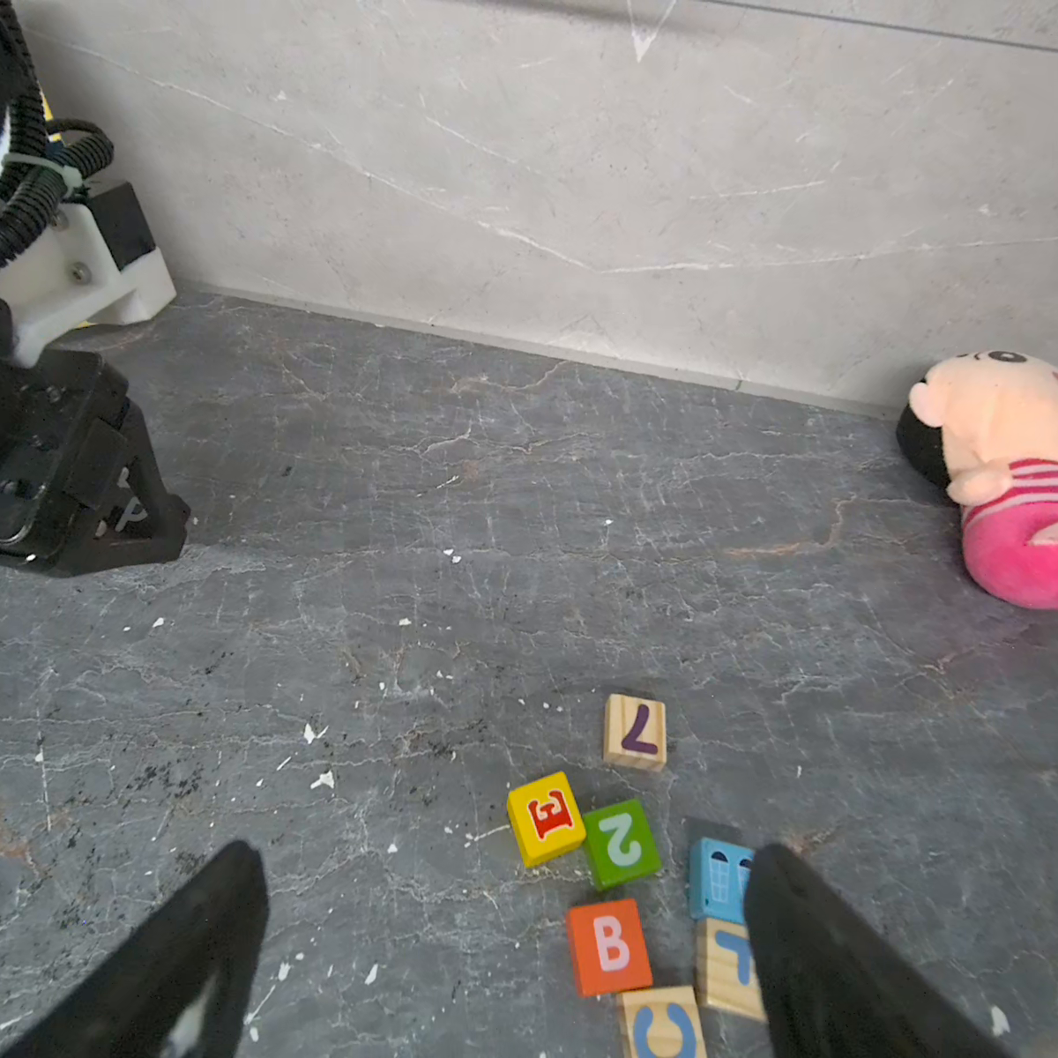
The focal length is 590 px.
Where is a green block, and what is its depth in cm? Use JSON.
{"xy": [620, 846], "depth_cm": 27.2}
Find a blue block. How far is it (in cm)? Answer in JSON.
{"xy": [719, 865], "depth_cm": 26.7}
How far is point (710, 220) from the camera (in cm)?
44.6
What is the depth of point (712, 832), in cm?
29.3
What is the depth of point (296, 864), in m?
0.27
